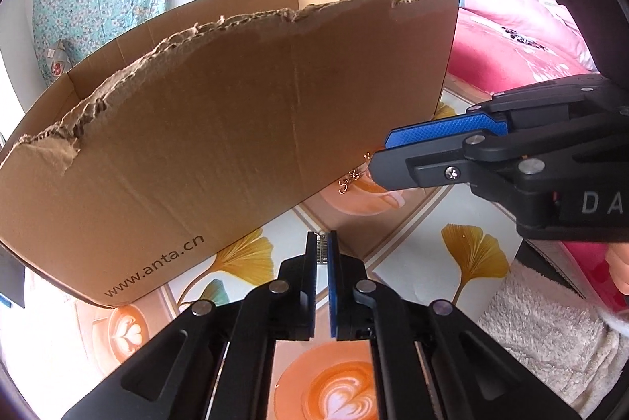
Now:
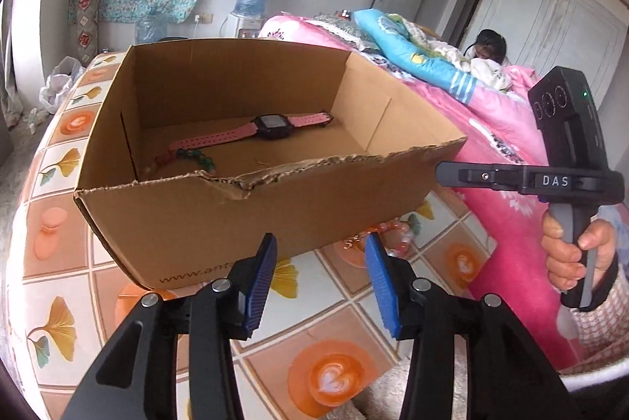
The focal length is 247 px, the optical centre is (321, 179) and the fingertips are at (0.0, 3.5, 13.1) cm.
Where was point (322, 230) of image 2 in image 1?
[285, 170]
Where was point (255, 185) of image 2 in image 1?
[82, 126]
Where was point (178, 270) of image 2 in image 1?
[116, 278]
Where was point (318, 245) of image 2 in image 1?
[298, 198]
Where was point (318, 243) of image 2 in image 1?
[293, 194]
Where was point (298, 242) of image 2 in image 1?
[252, 202]
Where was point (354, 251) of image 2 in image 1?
[351, 193]
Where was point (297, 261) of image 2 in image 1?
[270, 230]
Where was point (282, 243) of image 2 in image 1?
[226, 208]
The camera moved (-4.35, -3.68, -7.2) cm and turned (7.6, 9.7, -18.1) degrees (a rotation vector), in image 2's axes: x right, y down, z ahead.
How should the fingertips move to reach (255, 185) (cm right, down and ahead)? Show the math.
Match in image 1: (82, 126)
Lens distortion: too large to triangulate
Depth ≈ 11.2 cm
Right of the camera = (x − centre x) × depth / focal length = (255 − 321) × 11.2 / 247 = -3.0 cm
Down from the camera = (y − centre y) × depth / focal length = (185 − 179) × 11.2 / 247 = 0.3 cm
Offset = (right, down, depth) − fingertips = (-3.0, 0.3, 11.2) − (0.0, 3.5, 13.1) = (-3.0, -3.2, -1.9) cm
Would closing now pinch that exact spot? no
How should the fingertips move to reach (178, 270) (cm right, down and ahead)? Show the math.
Match in image 1: (116, 278)
Lens distortion: too large to triangulate
Depth ≈ 13.7 cm
Right of the camera ≈ -9.6 cm
Down from the camera ≈ 6.1 cm
Offset = (right, down, depth) − fingertips = (-9.6, 6.1, 13.7) − (0.0, 3.5, 13.1) = (-9.6, 2.6, 0.6) cm
Would closing now pinch that exact spot? no
